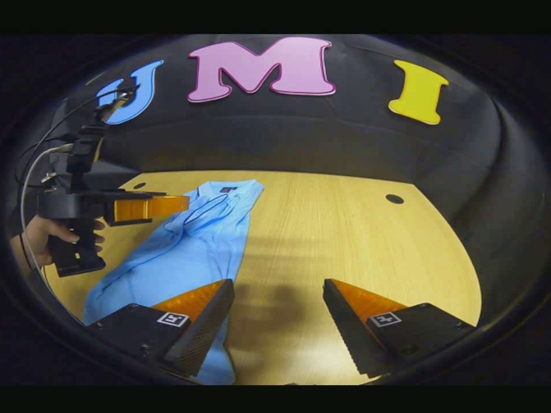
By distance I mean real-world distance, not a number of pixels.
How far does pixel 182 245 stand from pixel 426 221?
56.0 centimetres

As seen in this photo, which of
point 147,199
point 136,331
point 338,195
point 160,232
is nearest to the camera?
point 136,331

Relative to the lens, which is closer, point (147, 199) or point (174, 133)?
point (147, 199)

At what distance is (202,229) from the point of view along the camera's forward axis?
0.348 meters

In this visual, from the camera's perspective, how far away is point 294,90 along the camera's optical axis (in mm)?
377

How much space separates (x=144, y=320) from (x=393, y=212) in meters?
0.500

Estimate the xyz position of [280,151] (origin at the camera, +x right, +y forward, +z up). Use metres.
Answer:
(0.015, 0.539, 0.187)

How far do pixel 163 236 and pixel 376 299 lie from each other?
0.374 m

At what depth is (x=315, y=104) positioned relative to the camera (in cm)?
40.4

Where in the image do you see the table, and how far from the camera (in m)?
[346,241], 0.318 m

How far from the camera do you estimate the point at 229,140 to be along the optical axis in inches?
20.64

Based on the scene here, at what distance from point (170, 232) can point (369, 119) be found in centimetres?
56.5

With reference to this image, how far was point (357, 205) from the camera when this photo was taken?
43.0 cm

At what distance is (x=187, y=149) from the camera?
56.2 cm

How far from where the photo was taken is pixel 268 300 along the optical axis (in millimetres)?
216

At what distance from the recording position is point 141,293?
0.648ft

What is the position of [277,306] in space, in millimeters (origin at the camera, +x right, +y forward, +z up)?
(3, 208, -141)

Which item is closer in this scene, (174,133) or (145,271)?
(145,271)
